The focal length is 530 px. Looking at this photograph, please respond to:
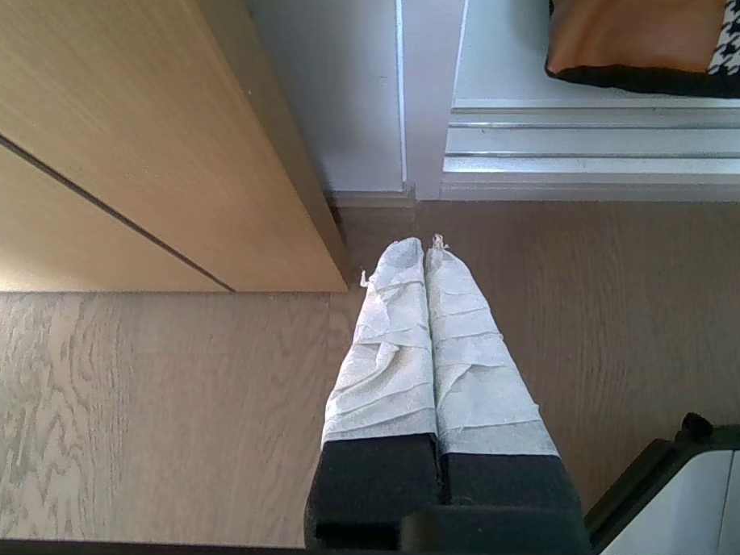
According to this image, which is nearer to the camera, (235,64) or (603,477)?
(235,64)

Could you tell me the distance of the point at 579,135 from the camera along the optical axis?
680 millimetres

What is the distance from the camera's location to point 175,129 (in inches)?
11.52

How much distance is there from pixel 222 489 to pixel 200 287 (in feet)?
0.85

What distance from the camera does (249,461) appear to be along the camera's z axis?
66.7 cm

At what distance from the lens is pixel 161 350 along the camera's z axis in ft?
2.32

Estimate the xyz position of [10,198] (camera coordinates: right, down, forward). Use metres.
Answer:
(-0.272, -0.060, 0.394)

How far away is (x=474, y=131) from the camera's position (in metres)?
0.69

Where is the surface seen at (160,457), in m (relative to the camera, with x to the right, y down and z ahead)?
(-0.271, 0.234, 0.673)

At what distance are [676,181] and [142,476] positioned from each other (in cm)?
79.0

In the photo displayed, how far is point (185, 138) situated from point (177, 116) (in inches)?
0.94

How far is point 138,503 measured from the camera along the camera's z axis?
0.66m

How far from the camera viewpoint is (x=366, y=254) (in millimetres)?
734

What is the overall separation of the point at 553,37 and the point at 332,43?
333 mm

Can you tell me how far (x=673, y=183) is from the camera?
68.5cm

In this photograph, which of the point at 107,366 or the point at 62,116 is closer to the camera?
the point at 62,116
